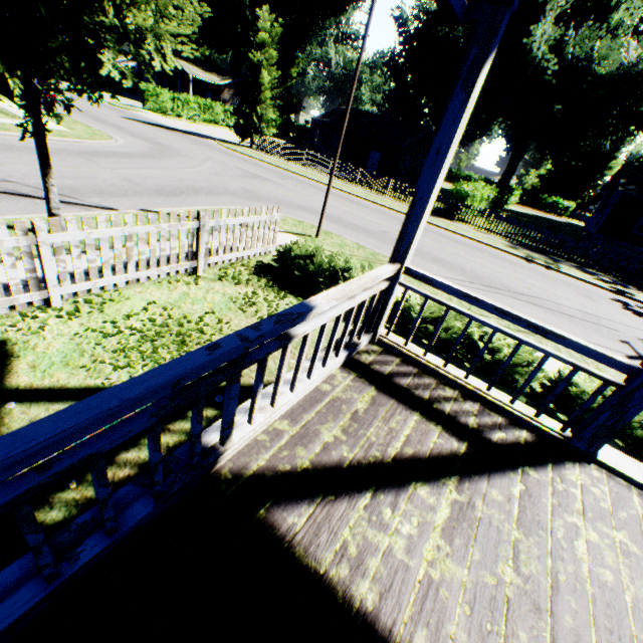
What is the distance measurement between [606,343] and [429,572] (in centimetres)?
1019

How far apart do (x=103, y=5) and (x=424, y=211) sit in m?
5.72

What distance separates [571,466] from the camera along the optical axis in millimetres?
3150

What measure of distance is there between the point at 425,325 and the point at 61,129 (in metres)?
19.2

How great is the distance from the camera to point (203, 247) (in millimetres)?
6414

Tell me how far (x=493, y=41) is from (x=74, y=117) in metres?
25.8

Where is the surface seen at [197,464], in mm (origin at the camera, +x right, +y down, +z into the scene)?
(-808, 932, 2094)

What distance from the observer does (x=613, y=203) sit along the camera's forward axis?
26.8 m

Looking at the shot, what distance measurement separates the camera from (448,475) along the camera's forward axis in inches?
107

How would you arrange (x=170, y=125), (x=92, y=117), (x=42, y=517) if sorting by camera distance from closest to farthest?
(x=42, y=517) → (x=92, y=117) → (x=170, y=125)

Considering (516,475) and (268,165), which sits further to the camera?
(268,165)

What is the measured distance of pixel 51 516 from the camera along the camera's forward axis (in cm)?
263

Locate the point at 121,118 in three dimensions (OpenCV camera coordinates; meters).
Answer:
(-15.13, -15.36, 24.27)

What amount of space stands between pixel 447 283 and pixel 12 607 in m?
3.83

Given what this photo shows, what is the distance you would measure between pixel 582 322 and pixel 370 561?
37.3 ft

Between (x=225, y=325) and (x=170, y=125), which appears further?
(x=170, y=125)

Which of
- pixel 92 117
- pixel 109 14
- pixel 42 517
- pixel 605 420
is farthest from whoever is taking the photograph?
pixel 92 117

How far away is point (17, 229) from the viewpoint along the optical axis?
158 inches

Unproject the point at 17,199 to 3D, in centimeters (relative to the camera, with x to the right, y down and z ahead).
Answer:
(-723, -291, 765)

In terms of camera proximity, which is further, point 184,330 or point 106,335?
point 184,330

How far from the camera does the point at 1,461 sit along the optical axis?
101cm

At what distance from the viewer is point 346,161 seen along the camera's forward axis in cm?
3600

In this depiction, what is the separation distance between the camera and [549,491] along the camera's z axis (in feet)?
9.26
